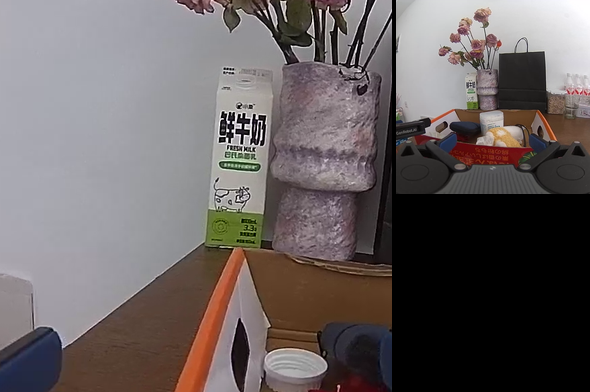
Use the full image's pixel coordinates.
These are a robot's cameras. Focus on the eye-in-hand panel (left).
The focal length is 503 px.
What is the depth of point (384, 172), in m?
0.594
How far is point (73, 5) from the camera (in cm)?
77.7
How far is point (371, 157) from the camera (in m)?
0.599
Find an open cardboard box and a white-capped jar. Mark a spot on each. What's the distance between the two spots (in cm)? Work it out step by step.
Open cardboard box: pixel (211, 316), depth ≈ 24.8 cm
White-capped jar: pixel (294, 369), depth ≈ 31.1 cm
Gap across the image ≈ 7.3 cm
Depth gap = 31.1 - 24.8 = 6.3 cm
Straight-line distance = √(gap across the image² + depth gap²) = √(7.3² + 6.3²) = 9.6 cm
